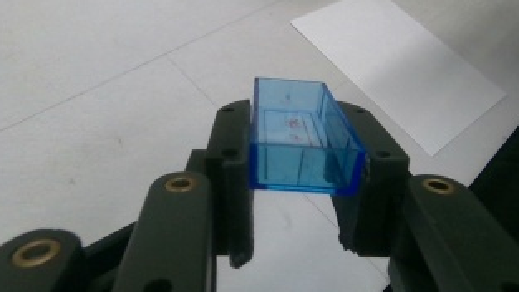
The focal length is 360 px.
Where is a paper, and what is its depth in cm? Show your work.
Pixel: (426, 87)
Endpoints: (338, 2), (468, 125)
Size in pixels = sqrt((468 - 338)**2 + (125 - 2)**2) = 179 px
Real size ~ 14.4 cm
Depth = focal length * real size / size in pixels = 360 * 14.4 / 179 = 29.0 cm
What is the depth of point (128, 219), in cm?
17.7
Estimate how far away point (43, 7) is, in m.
0.240
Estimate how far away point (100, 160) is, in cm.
19.1
